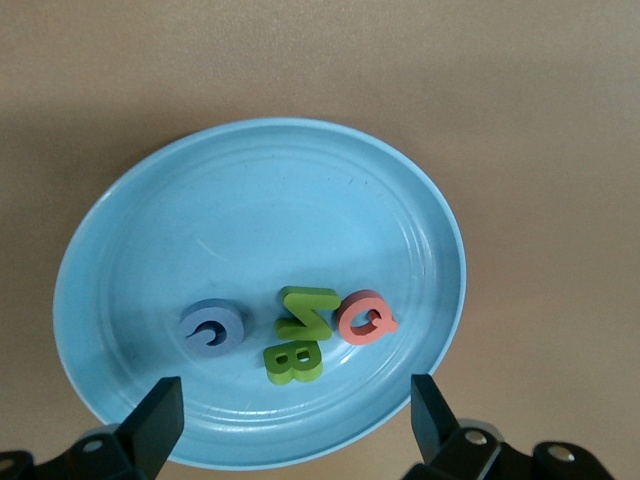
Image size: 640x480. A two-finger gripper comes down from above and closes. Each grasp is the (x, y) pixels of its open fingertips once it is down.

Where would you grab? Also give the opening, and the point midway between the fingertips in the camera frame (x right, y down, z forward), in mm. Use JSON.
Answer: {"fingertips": [[191, 282], [238, 364]], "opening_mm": 57, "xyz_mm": [-56, 44, 204]}

